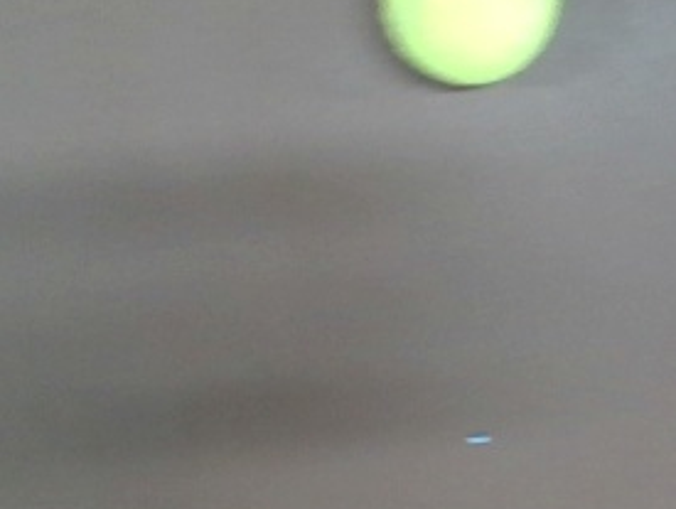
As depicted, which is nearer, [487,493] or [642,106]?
[642,106]

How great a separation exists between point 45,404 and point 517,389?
223mm

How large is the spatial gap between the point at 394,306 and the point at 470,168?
72 mm

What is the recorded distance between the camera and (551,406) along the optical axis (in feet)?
1.449

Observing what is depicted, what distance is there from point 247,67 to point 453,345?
0.154m

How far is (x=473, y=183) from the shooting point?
1.414 feet

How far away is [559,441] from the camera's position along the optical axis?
0.444 metres

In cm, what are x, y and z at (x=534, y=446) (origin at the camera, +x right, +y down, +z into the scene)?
(9.5, 9.2, 44.5)

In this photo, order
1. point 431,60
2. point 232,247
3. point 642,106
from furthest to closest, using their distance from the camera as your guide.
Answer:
point 232,247 → point 642,106 → point 431,60

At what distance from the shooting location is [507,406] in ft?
1.456

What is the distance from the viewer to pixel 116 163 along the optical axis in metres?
0.446

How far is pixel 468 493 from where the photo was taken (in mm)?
452

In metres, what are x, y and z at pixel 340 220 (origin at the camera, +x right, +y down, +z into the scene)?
(0.002, -0.015, 0.439)

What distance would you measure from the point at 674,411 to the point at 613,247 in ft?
0.283

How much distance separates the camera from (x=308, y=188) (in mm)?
439

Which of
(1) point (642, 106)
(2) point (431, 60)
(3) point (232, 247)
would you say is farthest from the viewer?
(3) point (232, 247)

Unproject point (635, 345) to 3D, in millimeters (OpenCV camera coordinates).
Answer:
(140, 42, 433)

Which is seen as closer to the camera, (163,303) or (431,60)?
(431,60)

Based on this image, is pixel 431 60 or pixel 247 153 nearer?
pixel 431 60

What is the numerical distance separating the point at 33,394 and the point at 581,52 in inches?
11.71

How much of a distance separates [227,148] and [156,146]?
3.1cm

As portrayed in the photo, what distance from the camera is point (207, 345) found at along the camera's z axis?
454 mm

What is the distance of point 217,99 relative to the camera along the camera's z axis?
0.437 meters
